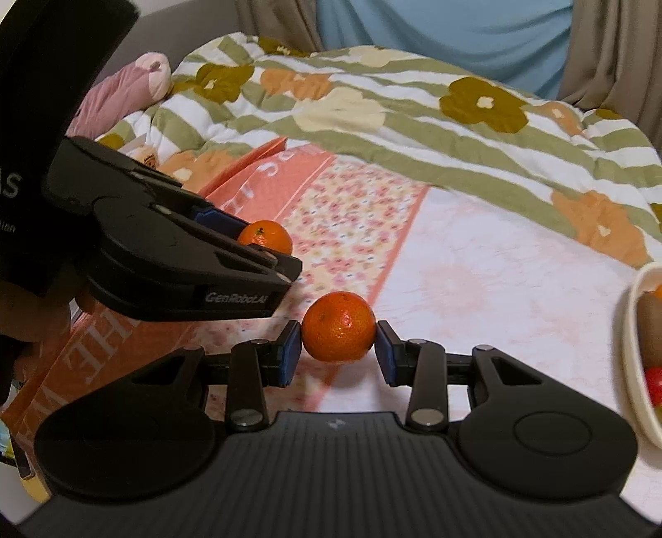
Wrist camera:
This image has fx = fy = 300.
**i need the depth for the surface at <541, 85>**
98.9 cm

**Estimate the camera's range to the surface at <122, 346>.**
17.4 cm

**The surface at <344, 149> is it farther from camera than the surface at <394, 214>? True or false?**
True

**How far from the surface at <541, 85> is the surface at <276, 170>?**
136.4 cm

